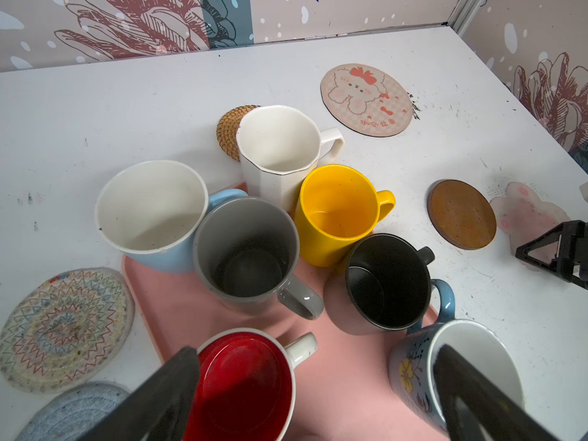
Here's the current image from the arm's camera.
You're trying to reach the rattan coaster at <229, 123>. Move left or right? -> left
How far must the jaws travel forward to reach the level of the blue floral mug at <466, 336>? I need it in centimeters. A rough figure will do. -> 8 cm
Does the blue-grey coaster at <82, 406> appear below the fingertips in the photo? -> yes
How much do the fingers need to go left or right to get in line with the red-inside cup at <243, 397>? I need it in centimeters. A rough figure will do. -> left 7 cm
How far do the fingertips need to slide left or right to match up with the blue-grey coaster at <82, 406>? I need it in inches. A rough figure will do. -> left 8 in
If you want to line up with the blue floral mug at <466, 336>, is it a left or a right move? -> right
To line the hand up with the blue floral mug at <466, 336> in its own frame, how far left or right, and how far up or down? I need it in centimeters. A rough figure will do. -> right 13 cm / down 9 cm
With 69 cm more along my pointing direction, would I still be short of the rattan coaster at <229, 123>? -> no
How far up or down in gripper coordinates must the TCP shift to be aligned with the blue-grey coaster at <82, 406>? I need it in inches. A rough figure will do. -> down 6 in
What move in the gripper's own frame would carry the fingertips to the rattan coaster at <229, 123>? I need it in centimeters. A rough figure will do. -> left 13 cm / up 4 cm / forward 34 cm
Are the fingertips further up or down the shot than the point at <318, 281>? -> down
